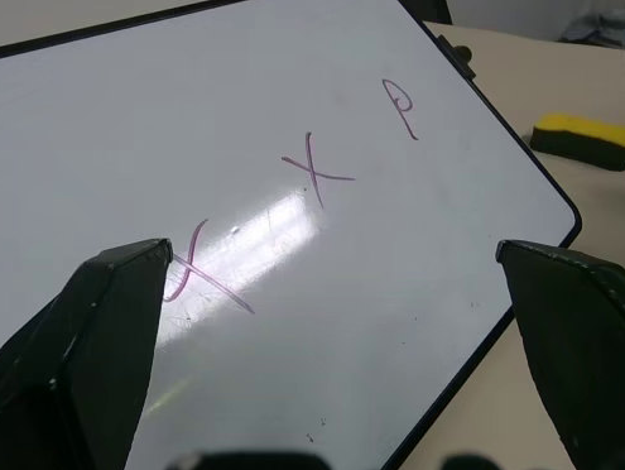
Question: Based on this photo, what's the distance between the spot at pixel x=250, y=221 and the spot at pixel x=155, y=29? Measure in cm. A rough figure will do. Say it as you would aloud.
Answer: ten centimetres

Question: How much extra depth does the P-like stroke near x=399, y=109 have over the spot at pixel x=465, y=412? Measure in cm. A rough figure will do. Say it as you would aloud.
Answer: five centimetres

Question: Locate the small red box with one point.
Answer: not visible

